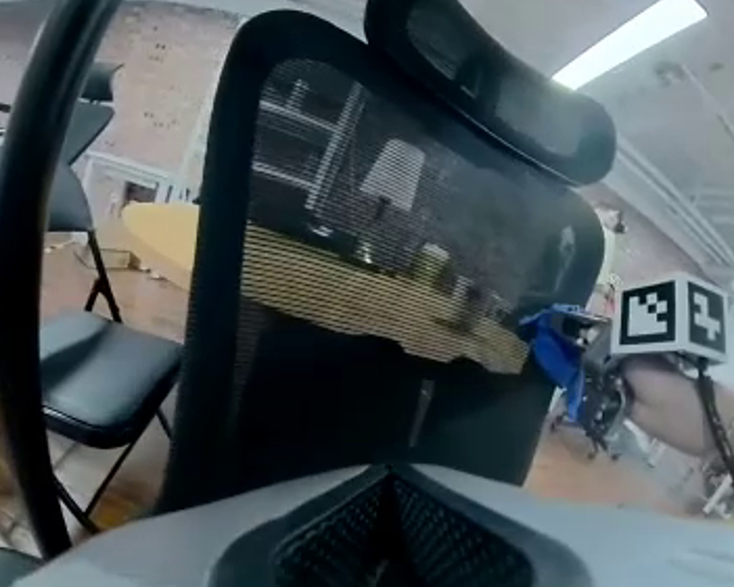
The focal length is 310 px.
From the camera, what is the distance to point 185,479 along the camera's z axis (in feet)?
0.698

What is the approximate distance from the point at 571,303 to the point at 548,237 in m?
0.104

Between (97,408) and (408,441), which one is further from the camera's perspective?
(97,408)

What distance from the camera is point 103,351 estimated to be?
576 mm

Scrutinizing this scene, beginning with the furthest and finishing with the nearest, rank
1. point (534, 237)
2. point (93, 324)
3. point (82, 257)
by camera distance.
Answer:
point (82, 257)
point (93, 324)
point (534, 237)

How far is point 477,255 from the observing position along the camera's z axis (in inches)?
12.84

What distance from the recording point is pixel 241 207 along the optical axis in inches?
9.39

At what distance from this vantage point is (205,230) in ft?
0.737

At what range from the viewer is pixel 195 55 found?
229.5 cm

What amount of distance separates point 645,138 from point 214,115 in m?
3.494

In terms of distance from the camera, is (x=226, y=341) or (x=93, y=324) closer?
(x=226, y=341)

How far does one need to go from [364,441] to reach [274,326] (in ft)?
0.482

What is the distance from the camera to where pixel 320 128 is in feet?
0.847

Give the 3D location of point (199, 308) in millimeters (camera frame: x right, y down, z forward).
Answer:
(-127, 11, 225)

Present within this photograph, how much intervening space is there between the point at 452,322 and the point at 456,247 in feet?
0.257

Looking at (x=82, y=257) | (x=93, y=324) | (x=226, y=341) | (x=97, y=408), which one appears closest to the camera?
(x=226, y=341)

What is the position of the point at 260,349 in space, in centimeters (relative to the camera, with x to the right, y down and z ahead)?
(-8.9, 4.7, 25.3)

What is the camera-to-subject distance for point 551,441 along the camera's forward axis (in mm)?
1937

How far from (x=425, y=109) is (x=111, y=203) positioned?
130.66 inches

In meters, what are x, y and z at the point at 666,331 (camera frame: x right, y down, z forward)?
(0.227, 0.027, 0.184)

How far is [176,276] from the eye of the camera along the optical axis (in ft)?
1.002

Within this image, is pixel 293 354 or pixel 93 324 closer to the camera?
pixel 293 354
